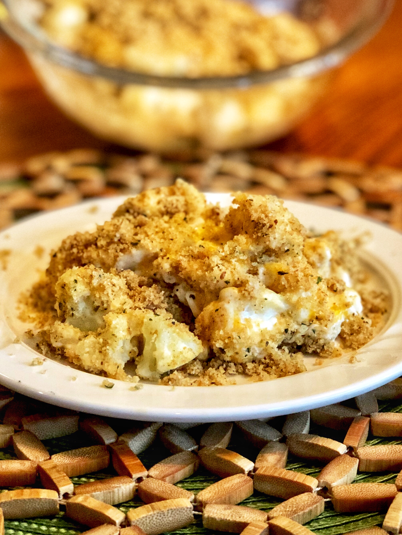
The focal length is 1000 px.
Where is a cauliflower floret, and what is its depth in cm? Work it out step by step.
Position in the image: (118, 324)
Edge pixels: (57, 298), (194, 357)
Size in pixels = sqrt((194 - 57)^2 + (357 - 298)^2) = 149 px
Physical size: about 6.0 cm
Distance = focal length * physical size / size in pixels = 1000 * 6.0 / 149 = 40.3 cm
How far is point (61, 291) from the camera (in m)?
0.417
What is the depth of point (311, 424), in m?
0.407
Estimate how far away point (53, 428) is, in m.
0.399
